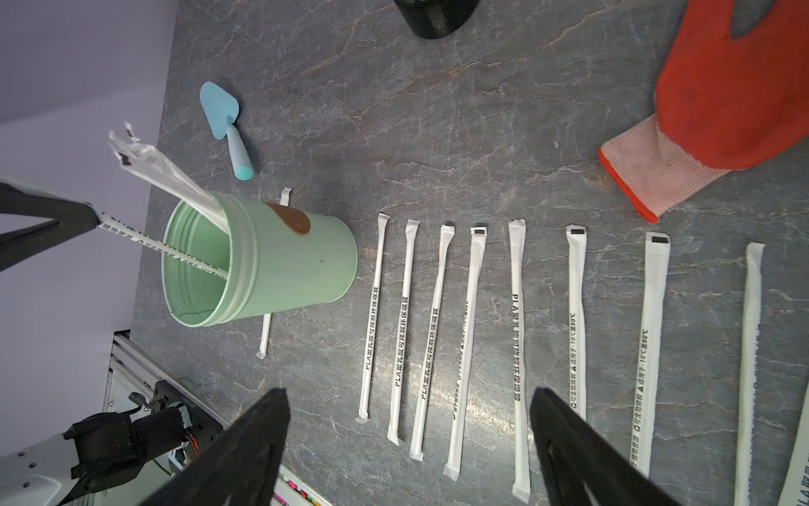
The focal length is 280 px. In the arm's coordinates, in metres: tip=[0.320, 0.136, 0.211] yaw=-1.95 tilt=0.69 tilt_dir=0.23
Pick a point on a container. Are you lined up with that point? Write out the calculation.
Container: pixel (279, 263)
Where the gripper would land, going straight down: (496, 319)
Error right in the picture ~ -0.166 m
Error up in the picture ~ 0.049 m
Picture right, in the arm's axes = (cos(yaw), sin(yaw)) = (cos(-1.95), sin(-1.95)) = (-0.370, -0.929)
Picture up, in the arm's axes = (-sin(yaw), cos(yaw)) = (0.929, -0.370)
Move = error right * picture right + error up * picture up = -0.166 * (-0.370, -0.929) + 0.049 * (0.929, -0.370) = (0.107, 0.136) m
Target = tip + move = (0.320, 0.136) + (0.107, 0.136) = (0.427, 0.272) m
Length of the move = sqrt(0.107**2 + 0.136**2) = 0.173 m
Lined up (within 0.02 m)? 0.173 >= 0.02, so no
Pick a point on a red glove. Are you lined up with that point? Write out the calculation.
Red glove: pixel (723, 97)
Where the gripper would land, going straight down: (496, 319)
Error right in the picture ~ 0.163 m
Error up in the picture ~ 0.159 m
Picture right, in the arm's axes = (cos(yaw), sin(yaw)) = (cos(-1.95), sin(-1.95)) = (-0.370, -0.929)
Picture up, in the arm's axes = (-sin(yaw), cos(yaw)) = (0.929, -0.370)
Move = error right * picture right + error up * picture up = 0.163 * (-0.370, -0.929) + 0.159 * (0.929, -0.370) = (0.087, -0.210) m
Target = tip + move = (0.320, 0.136) + (0.087, -0.210) = (0.407, -0.074) m
Length of the move = sqrt(0.087**2 + (-0.210)**2) = 0.227 m
Lined up (within 0.02 m)? 0.227 >= 0.02, so no
